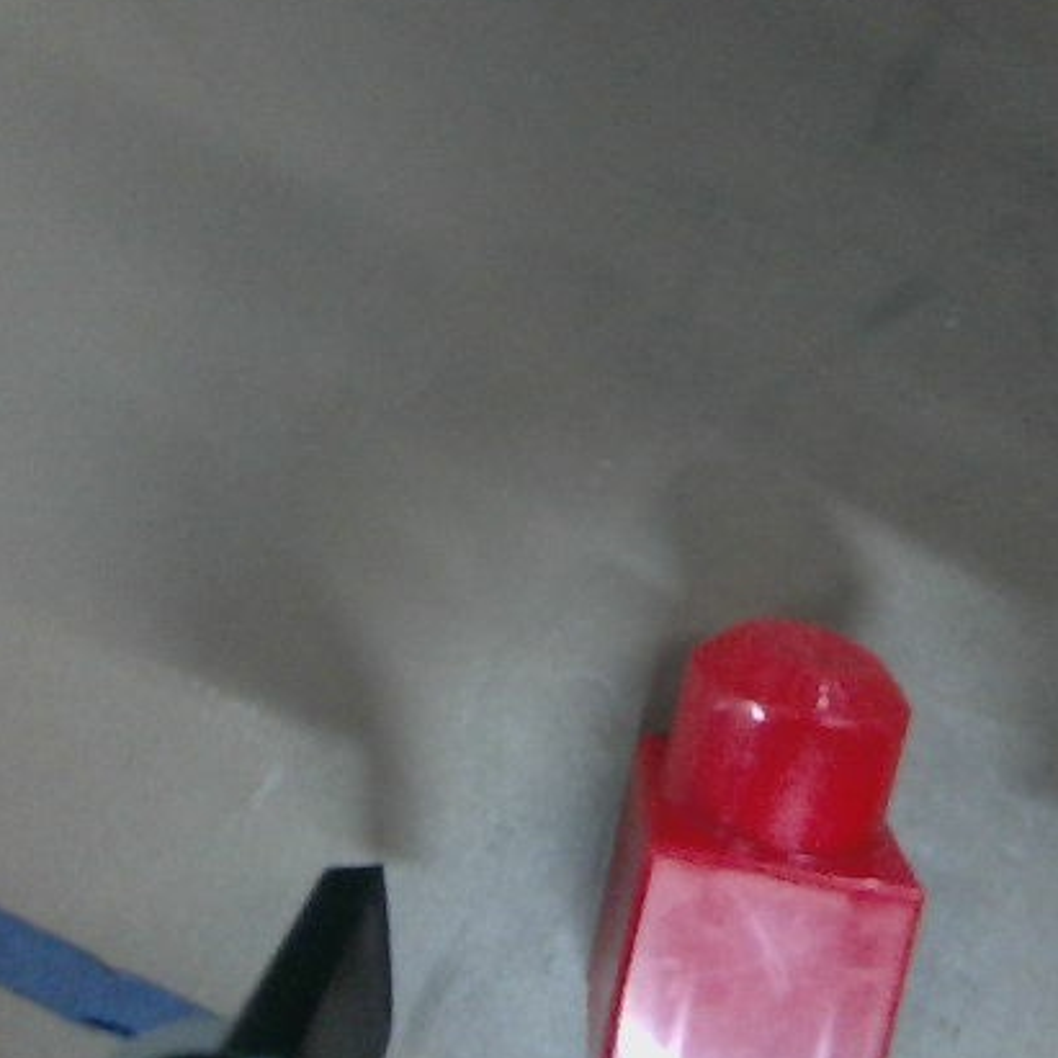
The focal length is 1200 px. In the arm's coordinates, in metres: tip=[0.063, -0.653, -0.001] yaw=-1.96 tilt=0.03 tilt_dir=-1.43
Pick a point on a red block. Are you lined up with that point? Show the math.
Red block: pixel (763, 907)
Spot straight below the gripper: (744, 886)
Offset right in the image ≈ -0.001 m
Offset up in the image ≈ 0.014 m
Image right, in the arm's axes = (cos(yaw), sin(yaw)) = (cos(-1.96), sin(-1.96)) = (-0.379, -0.925)
Image up, in the arm's axes = (-sin(yaw), cos(yaw)) = (0.925, -0.379)
Move = offset right · image right + offset up · image up = -0.001 · (-0.379, -0.925) + 0.014 · (0.925, -0.379) = (0.013, -0.004) m
New position = tip + move = (0.063, -0.653) + (0.013, -0.004) = (0.076, -0.657) m
Length of the move = √(0.013² + (-0.004)²) = 0.014 m
Lined up (within 0.02 m)? 0.014 < 0.02, so yes
